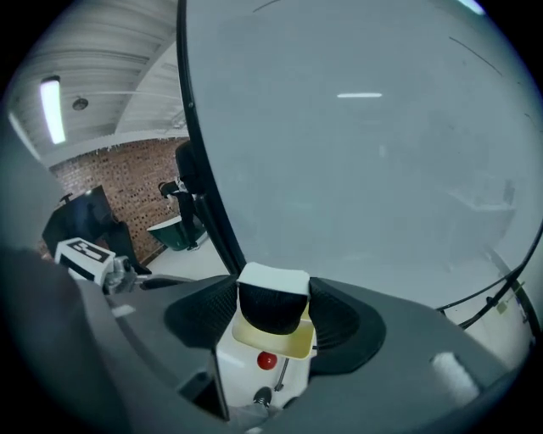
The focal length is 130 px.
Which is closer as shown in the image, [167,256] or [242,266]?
[242,266]

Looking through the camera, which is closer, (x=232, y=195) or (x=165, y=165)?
(x=232, y=195)

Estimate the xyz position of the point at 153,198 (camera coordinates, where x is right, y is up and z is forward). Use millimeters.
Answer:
(-2752, 385, 2326)

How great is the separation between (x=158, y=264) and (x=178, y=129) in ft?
11.131

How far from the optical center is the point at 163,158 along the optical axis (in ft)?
7.996

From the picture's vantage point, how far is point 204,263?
1.832 meters

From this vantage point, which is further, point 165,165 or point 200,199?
point 165,165

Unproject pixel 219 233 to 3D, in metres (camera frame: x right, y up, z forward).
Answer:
(-0.075, -0.026, 0.171)

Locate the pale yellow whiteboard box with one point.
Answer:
(287,342)

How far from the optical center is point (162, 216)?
2528 millimetres

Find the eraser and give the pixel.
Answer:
(274, 297)

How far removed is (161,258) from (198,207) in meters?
3.368

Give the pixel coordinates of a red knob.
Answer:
(266,360)

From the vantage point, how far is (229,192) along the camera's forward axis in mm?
143

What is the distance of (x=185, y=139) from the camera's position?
2910 millimetres

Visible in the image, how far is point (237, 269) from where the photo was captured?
20.3 centimetres

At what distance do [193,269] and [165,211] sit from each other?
1887 mm

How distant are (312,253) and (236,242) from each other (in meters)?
0.104

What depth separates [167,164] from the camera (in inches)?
101.04

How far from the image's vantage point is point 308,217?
129mm
